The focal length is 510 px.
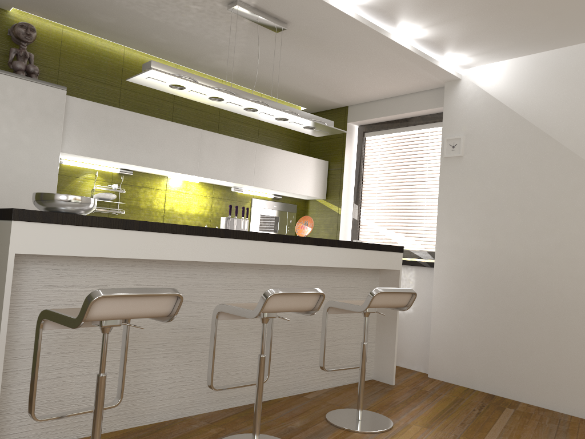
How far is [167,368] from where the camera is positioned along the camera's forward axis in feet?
9.64

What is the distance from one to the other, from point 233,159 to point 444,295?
230cm

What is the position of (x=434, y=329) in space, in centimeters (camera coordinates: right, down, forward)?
(126, 98, 450)

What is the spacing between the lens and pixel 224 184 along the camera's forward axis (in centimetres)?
501

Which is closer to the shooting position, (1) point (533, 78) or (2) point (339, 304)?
(2) point (339, 304)

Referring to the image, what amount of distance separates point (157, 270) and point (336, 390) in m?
1.77

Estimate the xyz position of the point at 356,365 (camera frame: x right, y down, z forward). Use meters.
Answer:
(0.43, 0.98, 3.42)

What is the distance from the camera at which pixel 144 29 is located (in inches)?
156

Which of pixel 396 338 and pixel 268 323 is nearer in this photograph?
pixel 268 323

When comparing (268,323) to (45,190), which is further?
(45,190)

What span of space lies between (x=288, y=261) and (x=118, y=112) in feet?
6.28

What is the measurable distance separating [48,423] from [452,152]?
3.68 meters

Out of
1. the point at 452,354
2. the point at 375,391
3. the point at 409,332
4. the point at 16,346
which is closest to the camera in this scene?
the point at 16,346

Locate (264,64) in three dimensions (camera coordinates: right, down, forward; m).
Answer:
(-0.25, -1.38, 4.54)

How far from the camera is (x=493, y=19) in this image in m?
3.56

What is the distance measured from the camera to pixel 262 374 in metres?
2.61

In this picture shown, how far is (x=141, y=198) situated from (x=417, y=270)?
2.64m

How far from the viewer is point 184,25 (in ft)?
12.6

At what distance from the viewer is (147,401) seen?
2856 millimetres

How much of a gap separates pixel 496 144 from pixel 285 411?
108 inches

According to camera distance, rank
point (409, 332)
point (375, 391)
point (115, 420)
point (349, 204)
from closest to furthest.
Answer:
point (115, 420)
point (375, 391)
point (409, 332)
point (349, 204)

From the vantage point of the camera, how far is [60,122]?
361 cm

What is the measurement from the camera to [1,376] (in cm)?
217
